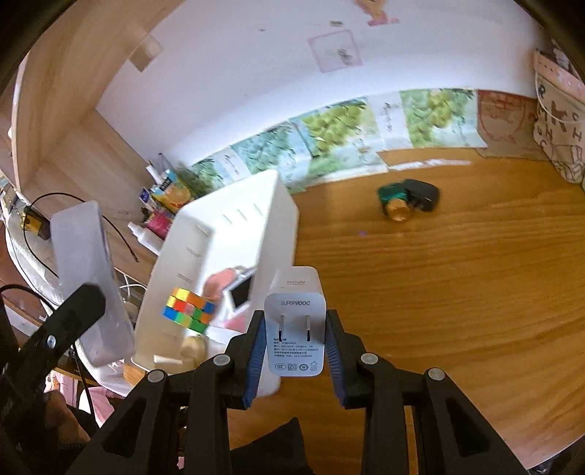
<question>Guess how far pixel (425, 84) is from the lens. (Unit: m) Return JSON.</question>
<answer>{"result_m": 0.248}</answer>
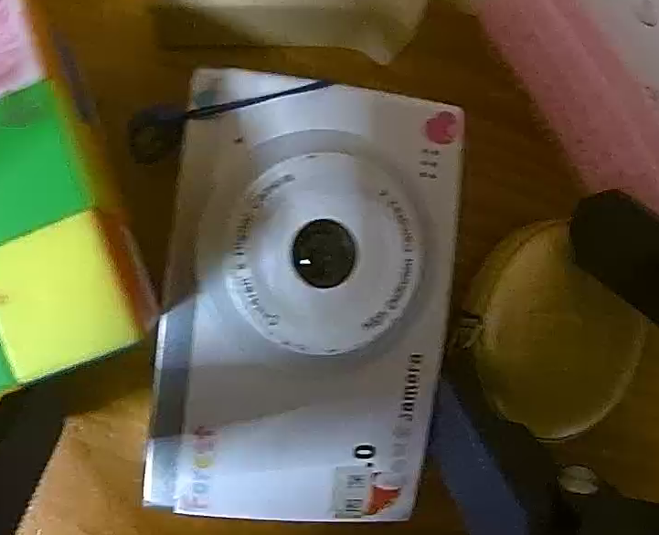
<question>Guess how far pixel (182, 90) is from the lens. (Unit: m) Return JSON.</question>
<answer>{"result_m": 0.118}</answer>
